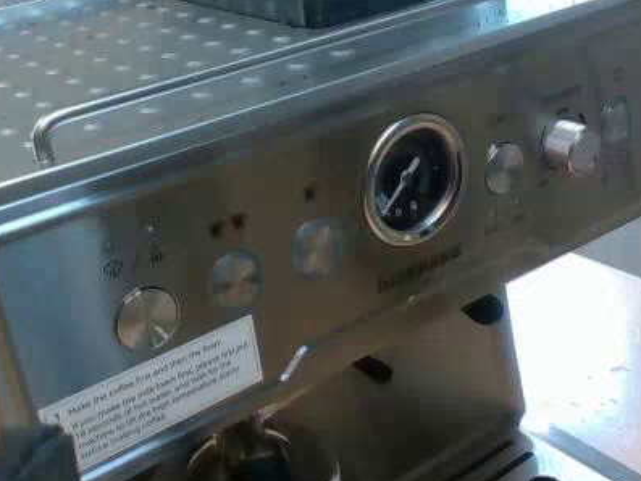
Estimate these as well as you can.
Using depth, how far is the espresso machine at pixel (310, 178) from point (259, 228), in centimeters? 2.3 centimeters.
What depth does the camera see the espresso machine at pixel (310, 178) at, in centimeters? 30.2 centimeters.
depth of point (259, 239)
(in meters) 0.296 meters.
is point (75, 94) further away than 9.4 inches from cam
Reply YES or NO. YES.
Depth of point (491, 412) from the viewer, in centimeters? 56.0 centimeters.
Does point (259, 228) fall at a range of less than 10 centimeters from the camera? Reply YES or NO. NO.
